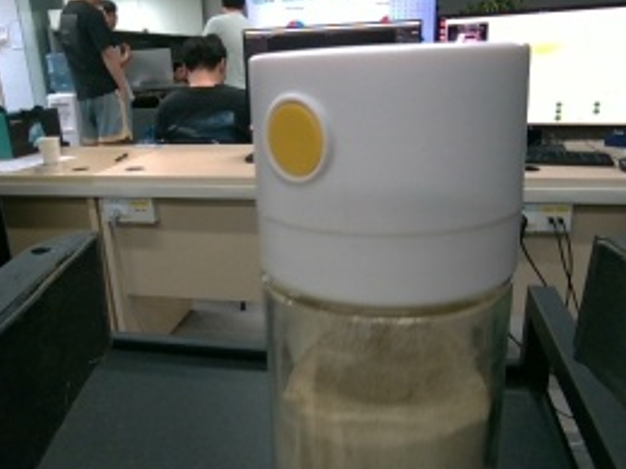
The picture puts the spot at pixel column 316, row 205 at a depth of 97 millimetres.
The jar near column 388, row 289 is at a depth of 98 millimetres.
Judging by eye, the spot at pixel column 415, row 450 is 107 millimetres from the camera.
